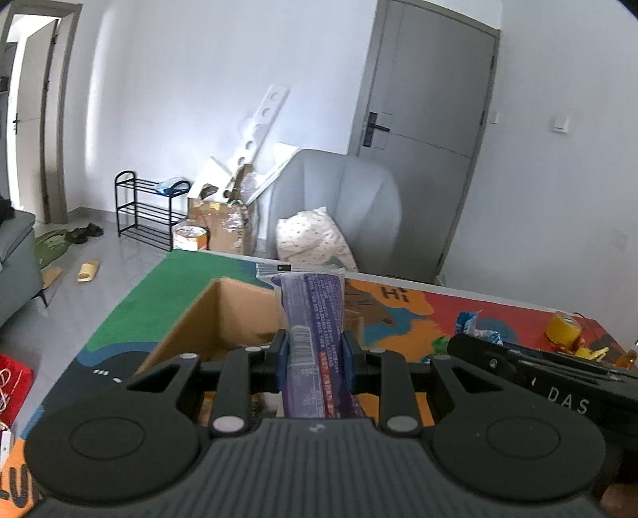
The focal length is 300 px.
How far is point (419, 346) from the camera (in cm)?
41.4
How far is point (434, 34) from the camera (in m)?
1.373
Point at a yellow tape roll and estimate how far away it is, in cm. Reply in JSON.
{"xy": [563, 330], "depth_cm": 44.1}
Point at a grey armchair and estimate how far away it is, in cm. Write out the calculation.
Pixel: (359, 195)
Edge pixels: (270, 200), (400, 221)
Span in the image = sqrt((400 - 270)^2 + (221 - 200)^2) = 132 px
True span: about 45.5 cm
Depth = focal length * true span / span in the image = 300 * 45.5 / 132 = 103.4 cm
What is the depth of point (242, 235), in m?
1.795
